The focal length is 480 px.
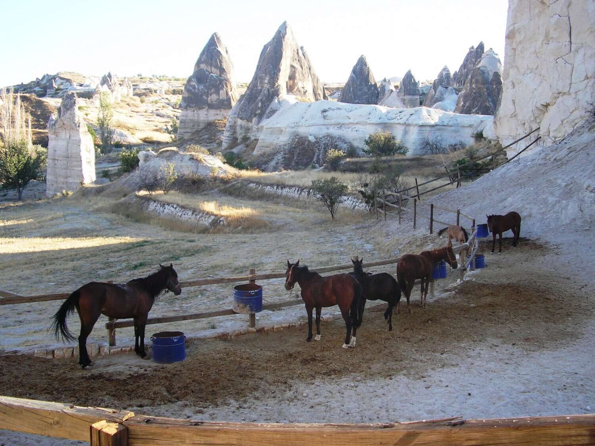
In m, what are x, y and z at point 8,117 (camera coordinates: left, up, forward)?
(33.22, 12.18, 55.03)

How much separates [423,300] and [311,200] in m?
21.2

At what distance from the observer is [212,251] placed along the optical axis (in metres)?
18.5

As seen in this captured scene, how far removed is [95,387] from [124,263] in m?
12.3

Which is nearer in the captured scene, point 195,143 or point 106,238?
point 106,238

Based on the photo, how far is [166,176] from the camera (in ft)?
120

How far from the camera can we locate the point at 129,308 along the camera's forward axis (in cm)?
666

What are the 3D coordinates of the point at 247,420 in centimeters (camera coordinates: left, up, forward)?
(52, -204, 495)

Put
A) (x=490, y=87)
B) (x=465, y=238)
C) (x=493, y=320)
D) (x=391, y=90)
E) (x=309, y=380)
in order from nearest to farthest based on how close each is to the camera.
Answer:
(x=309, y=380)
(x=493, y=320)
(x=465, y=238)
(x=490, y=87)
(x=391, y=90)

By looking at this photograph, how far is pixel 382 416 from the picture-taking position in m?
4.98

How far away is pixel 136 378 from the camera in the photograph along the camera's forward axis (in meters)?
5.88

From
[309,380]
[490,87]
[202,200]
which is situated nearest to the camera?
[309,380]

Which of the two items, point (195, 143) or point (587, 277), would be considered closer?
point (587, 277)

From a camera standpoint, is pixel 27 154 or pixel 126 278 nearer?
pixel 126 278

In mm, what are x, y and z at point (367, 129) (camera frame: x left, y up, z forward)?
(-6760, 9001, 46219)

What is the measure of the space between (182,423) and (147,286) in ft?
16.5

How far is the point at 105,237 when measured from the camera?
23281mm

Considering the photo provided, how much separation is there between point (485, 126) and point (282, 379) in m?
38.4

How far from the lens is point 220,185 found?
125ft

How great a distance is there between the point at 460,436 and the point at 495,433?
16 centimetres

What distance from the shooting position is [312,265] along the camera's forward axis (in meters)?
14.5

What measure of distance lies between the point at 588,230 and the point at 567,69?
8.63 meters

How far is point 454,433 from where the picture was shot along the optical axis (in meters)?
2.18
